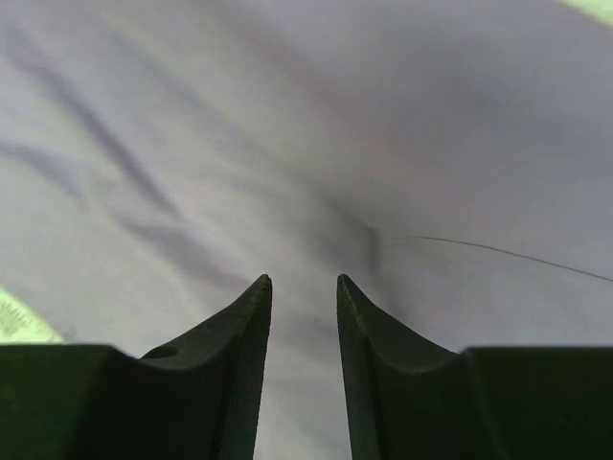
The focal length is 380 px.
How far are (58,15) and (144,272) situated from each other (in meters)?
0.153

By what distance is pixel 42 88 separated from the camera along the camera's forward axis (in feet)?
0.742

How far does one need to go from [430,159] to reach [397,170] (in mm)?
15

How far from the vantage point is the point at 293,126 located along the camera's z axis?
175 millimetres

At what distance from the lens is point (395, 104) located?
6.16 inches

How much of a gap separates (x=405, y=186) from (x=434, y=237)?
0.086 ft

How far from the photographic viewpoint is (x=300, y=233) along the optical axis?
192 mm

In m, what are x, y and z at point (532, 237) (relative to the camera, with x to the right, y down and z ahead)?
(0.092, 0.001, 0.153)

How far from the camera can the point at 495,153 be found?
14.8 centimetres

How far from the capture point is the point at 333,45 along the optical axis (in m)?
0.158

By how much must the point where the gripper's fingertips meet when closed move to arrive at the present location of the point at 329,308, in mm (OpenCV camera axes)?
(14, 20, 49)

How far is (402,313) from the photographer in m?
0.184

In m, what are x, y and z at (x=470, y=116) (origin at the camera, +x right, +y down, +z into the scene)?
(0.065, -0.046, 0.147)

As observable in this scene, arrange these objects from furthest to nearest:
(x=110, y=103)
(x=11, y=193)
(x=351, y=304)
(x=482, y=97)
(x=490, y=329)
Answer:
(x=11, y=193) > (x=110, y=103) > (x=490, y=329) > (x=482, y=97) > (x=351, y=304)

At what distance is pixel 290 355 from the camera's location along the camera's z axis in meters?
0.218

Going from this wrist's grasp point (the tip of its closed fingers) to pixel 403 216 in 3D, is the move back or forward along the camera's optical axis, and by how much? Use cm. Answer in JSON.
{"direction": "forward", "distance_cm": 2.0}

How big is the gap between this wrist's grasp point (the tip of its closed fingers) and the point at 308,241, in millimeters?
45

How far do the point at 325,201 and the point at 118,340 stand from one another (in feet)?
0.645

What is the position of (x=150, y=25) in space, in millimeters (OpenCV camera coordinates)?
(-78, -104, 186)

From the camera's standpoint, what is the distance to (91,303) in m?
0.273

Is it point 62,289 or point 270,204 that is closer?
point 270,204

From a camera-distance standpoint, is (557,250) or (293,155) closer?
(557,250)

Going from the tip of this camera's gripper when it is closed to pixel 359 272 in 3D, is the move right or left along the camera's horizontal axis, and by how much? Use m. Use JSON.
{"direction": "right", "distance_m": 0.027}

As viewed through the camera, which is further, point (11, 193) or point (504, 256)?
point (11, 193)

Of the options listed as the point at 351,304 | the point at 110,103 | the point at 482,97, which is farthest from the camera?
the point at 110,103

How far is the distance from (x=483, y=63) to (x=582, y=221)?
0.072m

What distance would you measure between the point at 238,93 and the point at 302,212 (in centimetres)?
6.5
